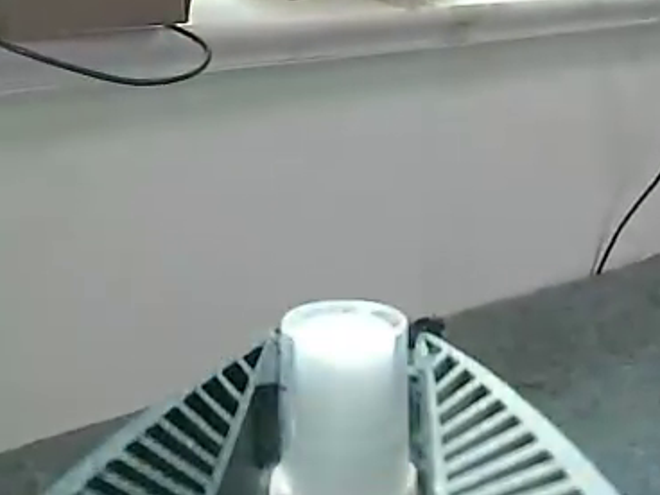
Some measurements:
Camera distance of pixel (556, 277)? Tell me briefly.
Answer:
The distance between the lens and pixel (556, 277) is 72.1 cm.
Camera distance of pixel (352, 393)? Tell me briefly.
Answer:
The distance between the lens and pixel (352, 393) is 13.0 cm.
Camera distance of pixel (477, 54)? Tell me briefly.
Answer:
The distance between the lens and pixel (477, 54) is 55.7 cm.
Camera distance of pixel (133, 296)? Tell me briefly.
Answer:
The distance between the lens and pixel (133, 296) is 50.5 cm.
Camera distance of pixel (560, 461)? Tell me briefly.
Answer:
The distance between the lens and pixel (560, 461) is 10.0 cm.
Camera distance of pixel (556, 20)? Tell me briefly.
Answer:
The distance between the lens and pixel (556, 20) is 54.8 cm.
